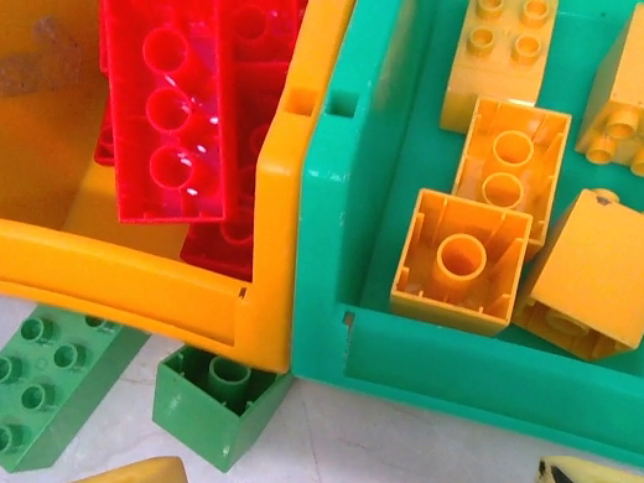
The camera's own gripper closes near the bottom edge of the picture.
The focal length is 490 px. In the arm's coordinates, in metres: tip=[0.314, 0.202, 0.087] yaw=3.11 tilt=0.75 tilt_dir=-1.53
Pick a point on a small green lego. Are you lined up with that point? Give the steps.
Small green lego: pixel (216, 401)
Going straight down, the gripper lands at: (372, 464)
Error right in the picture: about -0.044 m
Error up in the picture: about 0.019 m
Picture right, in the arm's axes = (cos(yaw), sin(yaw)) = (cos(3.11), sin(3.11)) = (-1.000, 0.032)
Picture up, in the arm's axes = (-sin(yaw), cos(yaw)) = (-0.032, -1.000)
Move = error right * picture right + error up * picture up = -0.044 * (-1.000, 0.032) + 0.019 * (-0.032, -1.000) = (0.043, -0.020) m
Target = tip + move = (0.314, 0.202) + (0.043, -0.020) = (0.357, 0.182) m
Distance to move = sqrt(0.043^2 + (-0.020)^2) = 0.047 m
Lined up (within 0.02 m)? 0.047 >= 0.02, so no
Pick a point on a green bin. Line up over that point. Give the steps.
Green bin: pixel (482, 359)
Going straight down, the gripper lands at: (372, 464)
Error right in the picture: about 0.030 m
Error up in the picture: about 0.027 m
Picture right, in the arm's axes = (cos(yaw), sin(yaw)) = (cos(3.11), sin(3.11)) = (-1.000, 0.032)
Picture up, in the arm's axes = (-sin(yaw), cos(yaw)) = (-0.032, -1.000)
Move = error right * picture right + error up * picture up = 0.030 * (-1.000, 0.032) + 0.027 * (-0.032, -1.000) = (-0.031, -0.026) m
Target = tip + move = (0.314, 0.202) + (-0.031, -0.026) = (0.283, 0.176) m
Distance to move = sqrt((-0.031)^2 + (-0.026)^2) = 0.040 m
Lined up to begin with (within 0.02 m)? 0.040 >= 0.02, so no
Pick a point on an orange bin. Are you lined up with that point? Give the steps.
Orange bin: pixel (124, 265)
Going straight down, the gripper lands at: (372, 464)
Error right in the picture: about -0.068 m
Error up in the picture: about 0.056 m
Picture right, in the arm's axes = (cos(yaw), sin(yaw)) = (cos(3.11), sin(3.11)) = (-1.000, 0.032)
Picture up, in the arm's axes = (-sin(yaw), cos(yaw)) = (-0.032, -1.000)
Move = error right * picture right + error up * picture up = -0.068 * (-1.000, 0.032) + 0.056 * (-0.032, -1.000) = (0.066, -0.058) m
Target = tip + move = (0.314, 0.202) + (0.066, -0.058) = (0.380, 0.144) m
Distance to move = sqrt(0.066^2 + (-0.058)^2) = 0.088 m
Lined up (within 0.02 m)? 0.088 >= 0.02, so no
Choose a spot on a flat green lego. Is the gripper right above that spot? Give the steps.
Flat green lego: pixel (36, 385)
Going straight down, the gripper lands at: (372, 464)
Error right in the picture: about -0.107 m
Error up in the picture: about 0.025 m
Picture right, in the arm's axes = (cos(yaw), sin(yaw)) = (cos(3.11), sin(3.11)) = (-1.000, 0.032)
Picture up, in the arm's axes = (-sin(yaw), cos(yaw)) = (-0.032, -1.000)
Move = error right * picture right + error up * picture up = -0.107 * (-1.000, 0.032) + 0.025 * (-0.032, -1.000) = (0.106, -0.028) m
Target = tip + move = (0.314, 0.202) + (0.106, -0.028) = (0.420, 0.174) m
Distance to move = sqrt(0.106^2 + (-0.028)^2) = 0.110 m
Lined up (within 0.02 m)? 0.110 >= 0.02, so no
